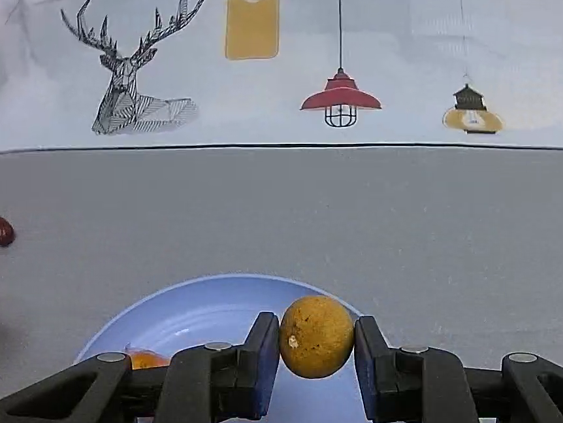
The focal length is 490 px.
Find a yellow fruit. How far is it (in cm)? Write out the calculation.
Location: (316, 333)
Endpoints: (316, 295), (316, 378)
Span in pixels = 378 - 295 = 83 px
Actual span ≈ 2.5 cm
Depth = focal length · actual span / span in pixels = 490 · 2.5 / 83 = 14.8 cm
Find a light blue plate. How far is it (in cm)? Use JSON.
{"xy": [208, 309], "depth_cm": 30.7}
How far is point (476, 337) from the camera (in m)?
0.30
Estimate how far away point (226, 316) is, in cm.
30.7
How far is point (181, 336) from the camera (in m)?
0.30
